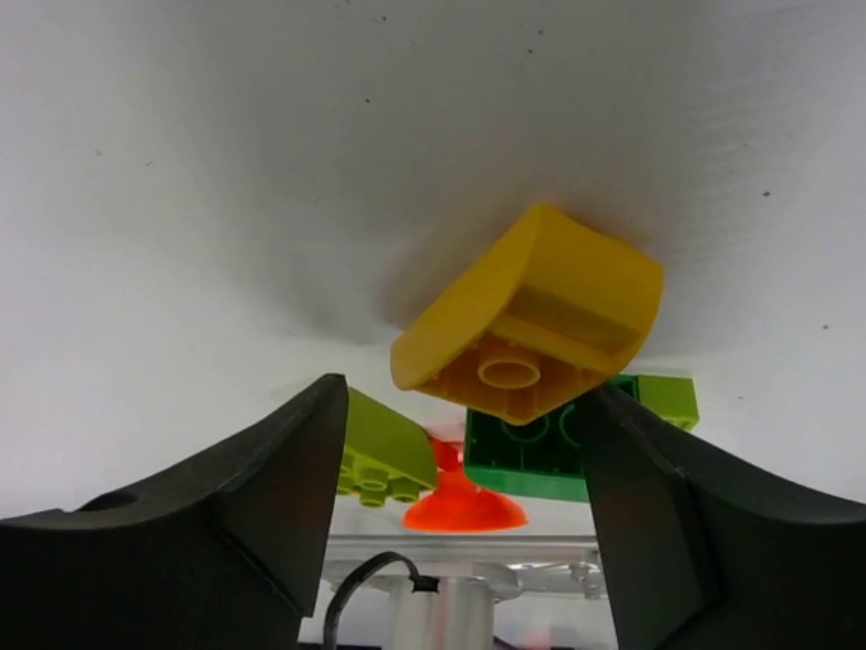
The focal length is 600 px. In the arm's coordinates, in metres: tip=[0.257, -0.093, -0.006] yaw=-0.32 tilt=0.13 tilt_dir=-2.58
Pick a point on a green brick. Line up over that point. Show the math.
Green brick: pixel (528, 447)
Going straight down, the gripper lands at: (463, 338)
Error right in the image ~ 0.019 m
Error up in the image ~ -0.015 m
Image right, in the arm's axes = (cos(yaw), sin(yaw)) = (cos(-0.32), sin(-0.32)) = (0.949, -0.315)
Image up, in the arm's axes = (-sin(yaw), cos(yaw)) = (0.315, 0.949)
Move = error right * image right + error up * image up = 0.019 * (0.949, -0.315) + (-0.015) * (0.315, 0.949) = (0.013, -0.020) m
New position = tip + move = (0.257, -0.093) + (0.013, -0.020) = (0.270, -0.113) m
Length of the move = sqrt(0.013**2 + (-0.020)**2) = 0.024 m
Lined up to begin with (within 0.02 m)? 0.024 >= 0.02, so no
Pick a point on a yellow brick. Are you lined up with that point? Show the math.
Yellow brick: pixel (536, 311)
Going straight down, the gripper lands at: (463, 338)
Error right in the image ~ 0.015 m
Error up in the image ~ 0.043 m
Image right, in the arm's axes = (cos(yaw), sin(yaw)) = (cos(-0.32), sin(-0.32)) = (0.949, -0.315)
Image up, in the arm's axes = (-sin(yaw), cos(yaw)) = (0.315, 0.949)
Move = error right * image right + error up * image up = 0.015 * (0.949, -0.315) + 0.043 * (0.315, 0.949) = (0.028, 0.036) m
New position = tip + move = (0.257, -0.093) + (0.028, 0.036) = (0.285, -0.057) m
Length of the move = sqrt(0.028**2 + 0.036**2) = 0.046 m
Lined up (within 0.02 m)? 0.046 >= 0.02, so no
